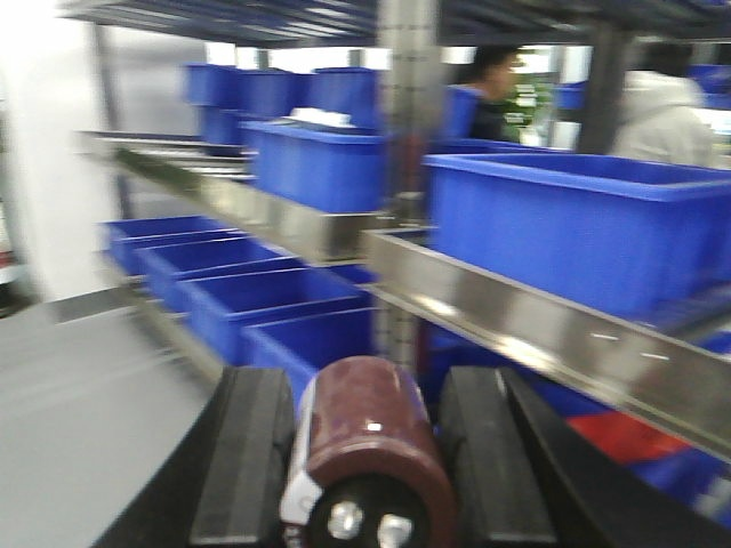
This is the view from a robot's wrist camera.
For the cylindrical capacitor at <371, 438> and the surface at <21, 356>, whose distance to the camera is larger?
The more distant is the surface at <21, 356>.

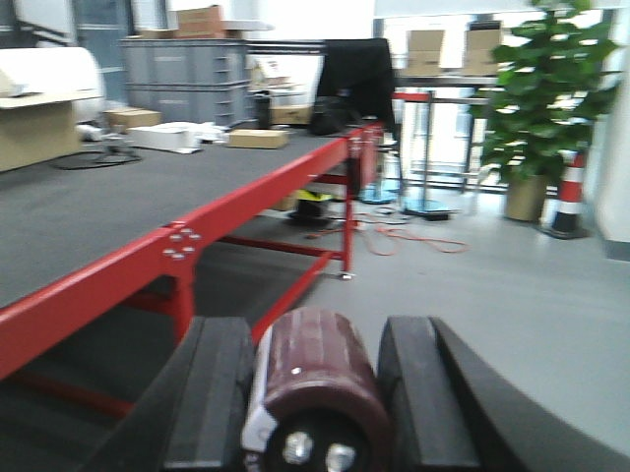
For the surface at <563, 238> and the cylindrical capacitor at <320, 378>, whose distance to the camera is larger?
The more distant is the surface at <563, 238>.

